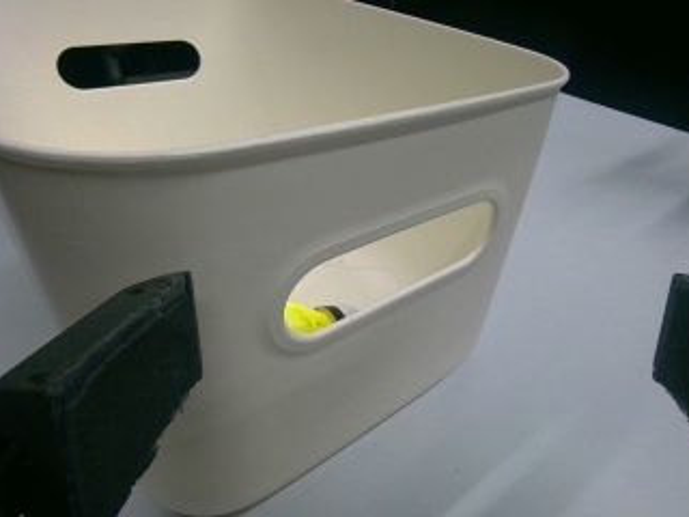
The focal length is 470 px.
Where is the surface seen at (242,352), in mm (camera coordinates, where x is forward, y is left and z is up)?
(132, 28, -26)

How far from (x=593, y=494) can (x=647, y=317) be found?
139 mm

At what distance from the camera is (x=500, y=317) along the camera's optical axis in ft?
0.909

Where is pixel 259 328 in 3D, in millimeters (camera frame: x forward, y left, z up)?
(131, 23, -19)

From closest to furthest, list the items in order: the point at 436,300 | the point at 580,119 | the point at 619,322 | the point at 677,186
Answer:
the point at 436,300, the point at 619,322, the point at 677,186, the point at 580,119

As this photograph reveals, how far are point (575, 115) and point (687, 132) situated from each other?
0.466 feet

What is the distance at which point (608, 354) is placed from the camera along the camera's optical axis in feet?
0.831

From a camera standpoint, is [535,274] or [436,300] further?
[535,274]

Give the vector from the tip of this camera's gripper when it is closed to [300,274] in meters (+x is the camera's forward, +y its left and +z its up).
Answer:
(0.017, 0.031, 0.003)

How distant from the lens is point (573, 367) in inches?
9.65

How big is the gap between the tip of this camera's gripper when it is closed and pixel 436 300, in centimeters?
7.6

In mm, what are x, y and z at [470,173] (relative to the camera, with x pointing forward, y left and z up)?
(154, -43, 29)

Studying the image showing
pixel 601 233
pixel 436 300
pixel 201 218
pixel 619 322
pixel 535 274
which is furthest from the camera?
pixel 601 233

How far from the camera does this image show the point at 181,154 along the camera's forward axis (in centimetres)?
9.4

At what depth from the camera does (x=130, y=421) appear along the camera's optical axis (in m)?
0.069

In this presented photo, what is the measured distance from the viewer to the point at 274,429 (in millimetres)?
163

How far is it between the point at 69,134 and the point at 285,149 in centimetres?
25.3

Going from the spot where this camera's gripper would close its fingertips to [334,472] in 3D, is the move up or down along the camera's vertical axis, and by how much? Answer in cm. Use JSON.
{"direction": "down", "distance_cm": 8.3}

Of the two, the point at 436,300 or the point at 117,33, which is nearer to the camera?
the point at 436,300

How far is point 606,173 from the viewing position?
1.477 ft

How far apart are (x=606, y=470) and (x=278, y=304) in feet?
0.558

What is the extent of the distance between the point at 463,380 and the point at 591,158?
357 millimetres

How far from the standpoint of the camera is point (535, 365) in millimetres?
247

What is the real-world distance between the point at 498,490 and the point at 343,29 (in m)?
0.251

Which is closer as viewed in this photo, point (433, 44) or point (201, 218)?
point (201, 218)

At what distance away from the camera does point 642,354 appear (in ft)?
0.832

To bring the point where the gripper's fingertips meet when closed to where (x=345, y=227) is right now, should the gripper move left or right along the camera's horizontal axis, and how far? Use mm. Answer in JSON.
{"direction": "left", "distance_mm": 19}
